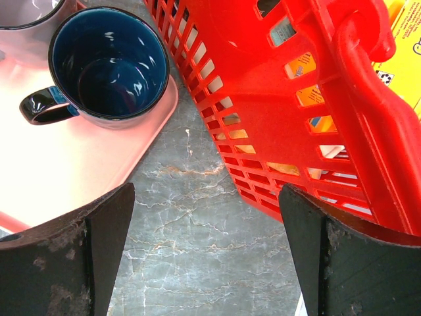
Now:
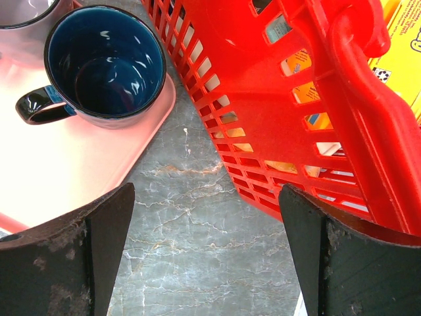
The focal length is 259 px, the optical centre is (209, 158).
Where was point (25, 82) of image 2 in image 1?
[29, 82]
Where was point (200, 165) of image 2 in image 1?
[202, 166]
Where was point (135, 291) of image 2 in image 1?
[136, 291]
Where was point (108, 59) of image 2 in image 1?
[112, 60]
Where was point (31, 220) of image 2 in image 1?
[32, 220]
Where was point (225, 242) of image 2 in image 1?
[226, 243]
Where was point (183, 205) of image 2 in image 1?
[184, 206]
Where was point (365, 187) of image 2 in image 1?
[369, 190]
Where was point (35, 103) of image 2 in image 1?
[39, 103]
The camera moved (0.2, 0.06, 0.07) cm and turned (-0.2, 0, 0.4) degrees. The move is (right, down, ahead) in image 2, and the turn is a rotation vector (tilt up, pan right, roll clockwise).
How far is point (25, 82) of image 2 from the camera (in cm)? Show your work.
Same point in image 1: (29, 82)
Lens distortion: small
Corrected for the turn = (29, 82) rotated by (0.2, 0, -0.4) degrees = (28, 82)
Parallax in x = 28 - 25 = 3 px, too small to triangulate
Estimated depth ~ 25.1 cm
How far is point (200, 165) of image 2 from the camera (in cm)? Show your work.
Same point in image 1: (202, 166)
Lens distortion: small
Corrected for the turn = (202, 166) rotated by (0.2, 0, -0.4) degrees = (202, 165)
Parallax in x = 202 - 200 = 2 px, too small to triangulate
Estimated depth ~ 31.4 cm
